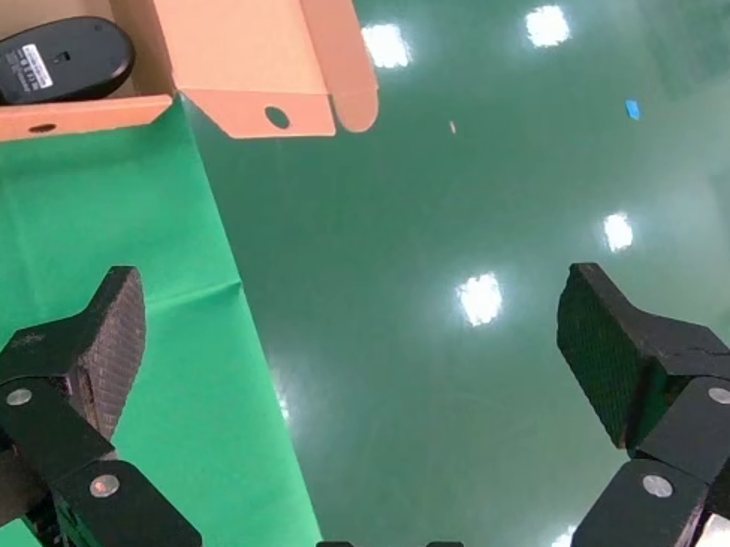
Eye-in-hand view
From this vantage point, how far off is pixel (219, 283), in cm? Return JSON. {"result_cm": 51.3}
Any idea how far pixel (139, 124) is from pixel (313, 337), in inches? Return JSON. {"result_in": 8.8}
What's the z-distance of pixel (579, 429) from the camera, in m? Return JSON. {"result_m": 0.744}
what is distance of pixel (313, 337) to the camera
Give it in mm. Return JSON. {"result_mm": 557}
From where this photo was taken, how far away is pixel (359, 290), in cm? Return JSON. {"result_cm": 59.6}
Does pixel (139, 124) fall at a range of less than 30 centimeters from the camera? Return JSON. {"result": false}
